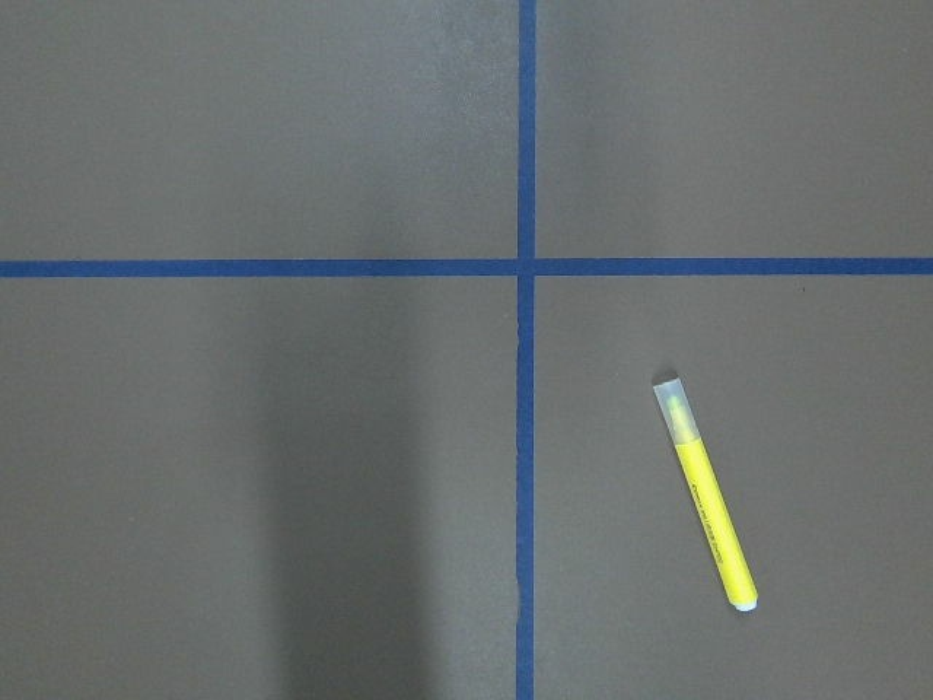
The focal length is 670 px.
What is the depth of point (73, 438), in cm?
40.2
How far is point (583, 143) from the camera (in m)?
0.395
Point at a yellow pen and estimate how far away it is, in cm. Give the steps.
Position in the image: (678, 416)
Opposite edges: (667, 383), (747, 609)
Apparent span = √((747 - 667)² + (609 - 383)²) = 240 px
Actual span ≈ 13.3 cm
Depth = focal length · actual span / apparent span = 670 · 13.3 / 240 = 37.1 cm
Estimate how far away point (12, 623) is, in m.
0.401
